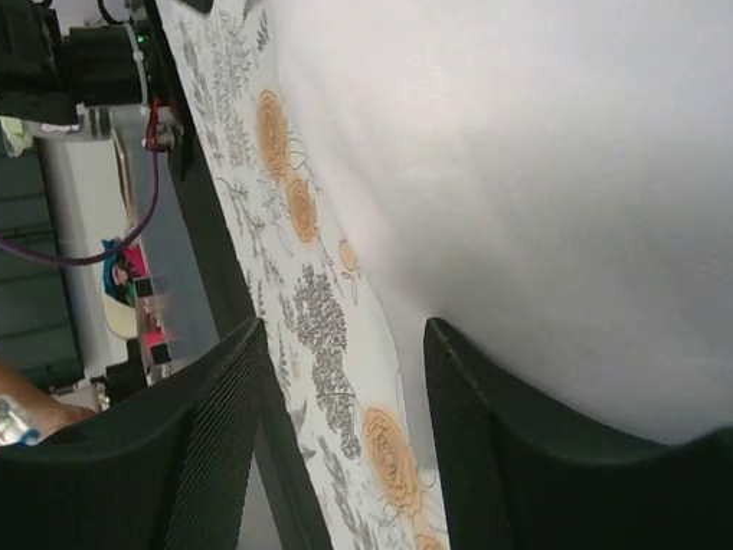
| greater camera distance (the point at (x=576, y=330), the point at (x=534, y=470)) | point at (x=576, y=330) |
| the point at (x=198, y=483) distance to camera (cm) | 8.4 |
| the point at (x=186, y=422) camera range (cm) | 8.2 |
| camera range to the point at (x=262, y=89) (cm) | 24.9 |
